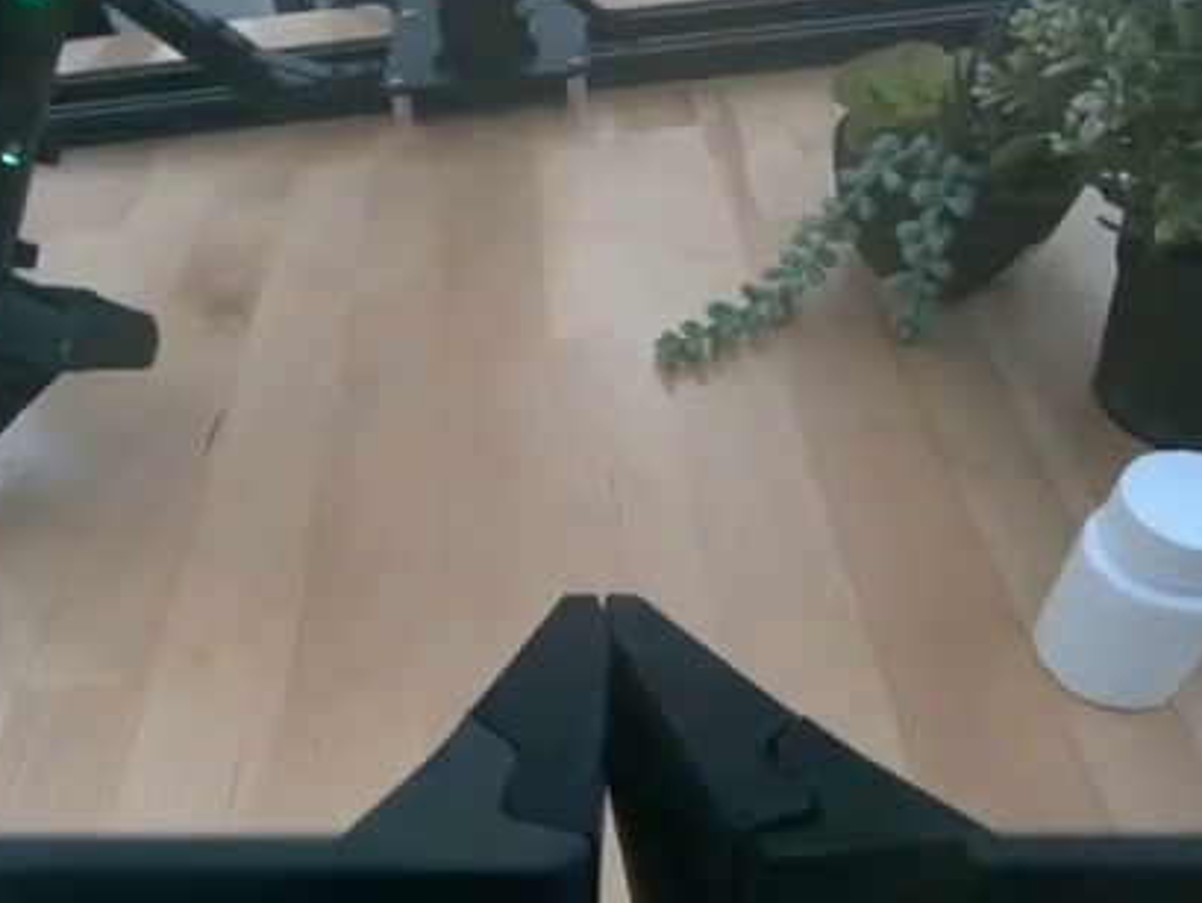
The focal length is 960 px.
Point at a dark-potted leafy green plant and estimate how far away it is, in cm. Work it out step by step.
Location: (953, 195)
Endpoints: (677, 369), (989, 115)
Size in pixels = sqrt((989 - 677)^2 + (369 - 115)^2) = 402 px
Real size ≈ 14.4 cm
Depth = focal length * real size / size in pixels = 960 * 14.4 / 402 = 34.4 cm
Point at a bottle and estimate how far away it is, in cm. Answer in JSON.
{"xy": [1150, 592], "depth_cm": 24.4}
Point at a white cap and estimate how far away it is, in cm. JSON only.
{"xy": [1188, 519], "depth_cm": 23.6}
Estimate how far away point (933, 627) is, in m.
0.302
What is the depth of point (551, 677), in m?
0.081
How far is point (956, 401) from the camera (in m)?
0.369
